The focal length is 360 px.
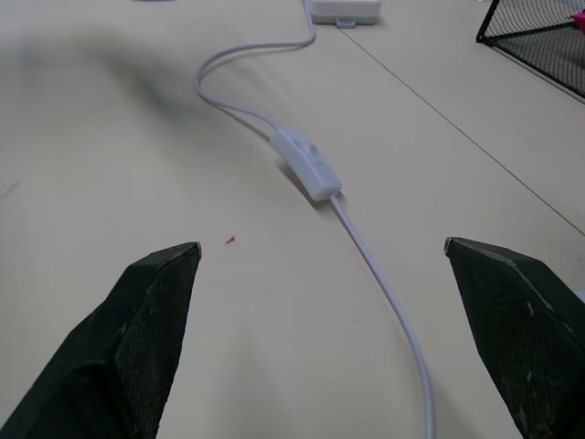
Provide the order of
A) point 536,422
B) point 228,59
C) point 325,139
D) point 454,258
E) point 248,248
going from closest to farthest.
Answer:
1. point 536,422
2. point 454,258
3. point 248,248
4. point 325,139
5. point 228,59

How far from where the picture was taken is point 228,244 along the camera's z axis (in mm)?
219

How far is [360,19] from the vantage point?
0.451 m

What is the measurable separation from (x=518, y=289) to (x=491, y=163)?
26.2cm

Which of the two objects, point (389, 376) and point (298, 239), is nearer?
point (389, 376)

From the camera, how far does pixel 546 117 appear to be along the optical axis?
0.349 meters

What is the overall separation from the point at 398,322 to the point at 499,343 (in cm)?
12.0

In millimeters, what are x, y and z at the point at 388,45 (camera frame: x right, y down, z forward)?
(119, -206, 423)

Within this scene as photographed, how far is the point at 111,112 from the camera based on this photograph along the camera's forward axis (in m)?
0.296

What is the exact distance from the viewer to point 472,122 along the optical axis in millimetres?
333

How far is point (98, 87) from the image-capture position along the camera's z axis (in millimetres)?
318

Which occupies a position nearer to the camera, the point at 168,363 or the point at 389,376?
the point at 168,363

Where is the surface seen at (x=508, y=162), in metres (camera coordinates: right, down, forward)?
(0.184, -0.048, 0.298)

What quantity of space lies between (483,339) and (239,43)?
15.50 inches

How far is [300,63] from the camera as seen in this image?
0.375m

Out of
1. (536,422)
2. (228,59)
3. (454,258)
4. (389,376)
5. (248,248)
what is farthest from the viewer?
(228,59)

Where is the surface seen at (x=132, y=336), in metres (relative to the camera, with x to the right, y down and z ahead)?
(-0.027, 0.020, 0.062)

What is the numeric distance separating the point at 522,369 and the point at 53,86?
0.380 m

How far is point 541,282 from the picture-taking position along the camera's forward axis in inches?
2.70

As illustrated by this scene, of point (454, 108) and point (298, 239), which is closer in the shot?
point (298, 239)

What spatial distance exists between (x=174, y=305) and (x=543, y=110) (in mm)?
417

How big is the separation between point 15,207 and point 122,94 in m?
0.136

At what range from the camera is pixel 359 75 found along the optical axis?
1.219 ft
